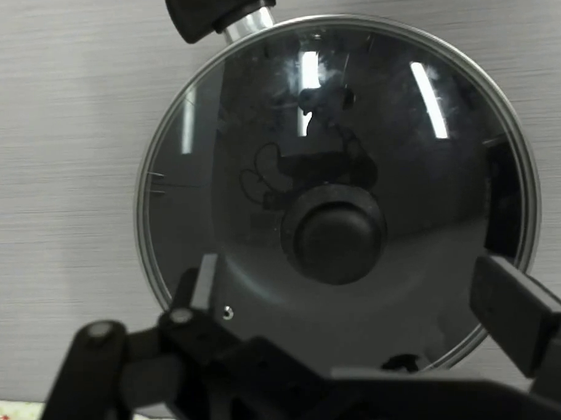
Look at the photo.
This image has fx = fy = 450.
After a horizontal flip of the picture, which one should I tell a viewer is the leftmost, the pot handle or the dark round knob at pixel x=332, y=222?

the dark round knob

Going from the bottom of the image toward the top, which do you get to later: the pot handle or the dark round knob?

the pot handle

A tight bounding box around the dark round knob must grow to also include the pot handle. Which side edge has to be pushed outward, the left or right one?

left

